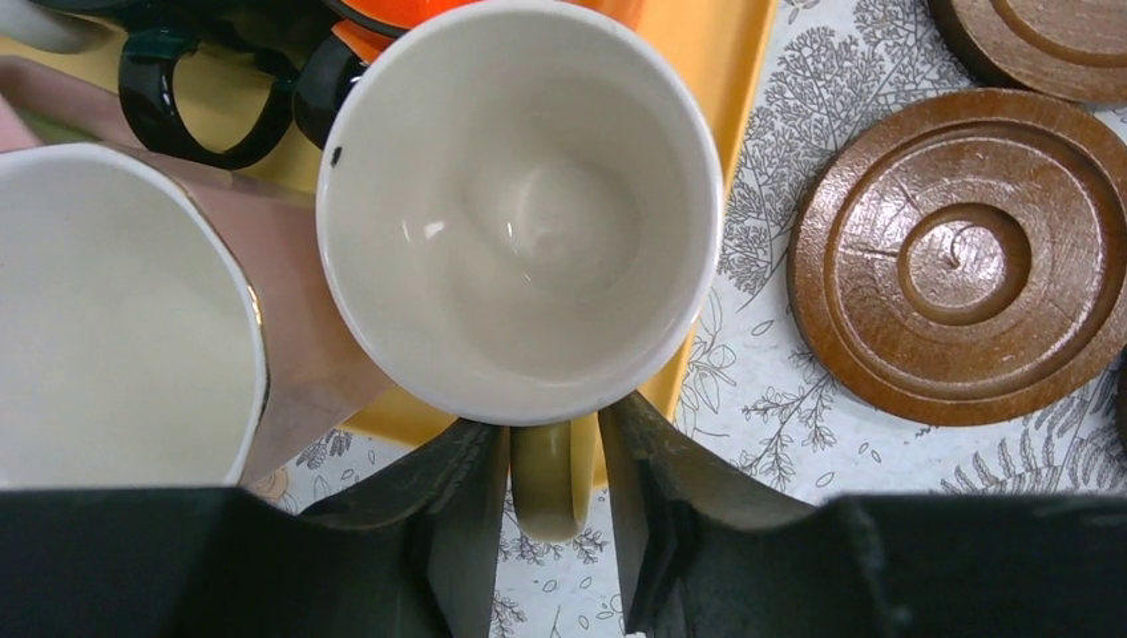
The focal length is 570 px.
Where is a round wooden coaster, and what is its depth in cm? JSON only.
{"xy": [960, 235], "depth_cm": 18.7}
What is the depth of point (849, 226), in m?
0.19
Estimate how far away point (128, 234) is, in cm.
13.4
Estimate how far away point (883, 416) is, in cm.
20.5
